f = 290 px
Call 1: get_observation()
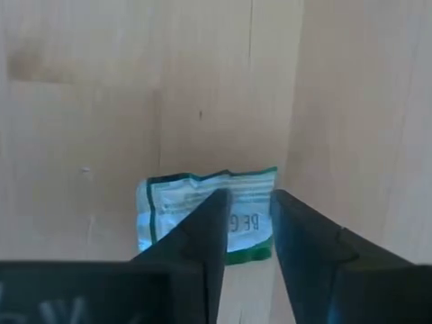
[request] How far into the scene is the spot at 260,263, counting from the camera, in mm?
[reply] 109
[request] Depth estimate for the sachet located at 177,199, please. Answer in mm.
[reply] 98
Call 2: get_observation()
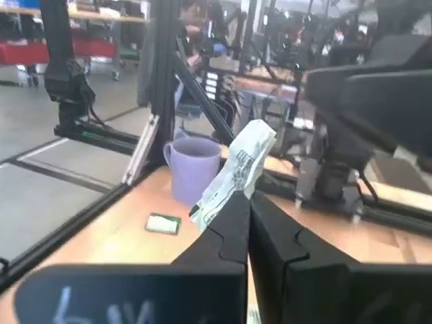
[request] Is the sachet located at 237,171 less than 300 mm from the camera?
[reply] yes
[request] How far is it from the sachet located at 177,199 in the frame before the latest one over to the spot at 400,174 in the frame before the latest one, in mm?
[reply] 85
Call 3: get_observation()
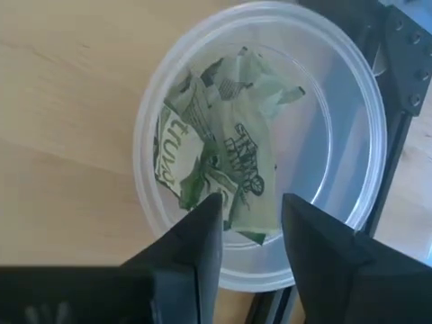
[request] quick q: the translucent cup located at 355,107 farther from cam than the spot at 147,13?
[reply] no
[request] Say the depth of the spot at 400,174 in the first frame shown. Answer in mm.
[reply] 111
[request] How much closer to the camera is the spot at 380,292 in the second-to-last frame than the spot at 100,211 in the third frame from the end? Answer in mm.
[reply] 61
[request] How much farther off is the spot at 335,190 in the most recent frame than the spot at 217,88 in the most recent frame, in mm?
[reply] 23
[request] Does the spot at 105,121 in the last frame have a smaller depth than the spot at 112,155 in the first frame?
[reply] no
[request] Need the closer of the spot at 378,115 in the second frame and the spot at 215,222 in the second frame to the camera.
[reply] spot at 215,222 in the second frame
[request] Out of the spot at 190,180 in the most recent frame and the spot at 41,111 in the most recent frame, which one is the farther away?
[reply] spot at 41,111 in the most recent frame
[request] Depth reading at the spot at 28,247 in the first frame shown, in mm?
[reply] 95
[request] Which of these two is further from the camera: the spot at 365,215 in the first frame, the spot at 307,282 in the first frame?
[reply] spot at 365,215 in the first frame
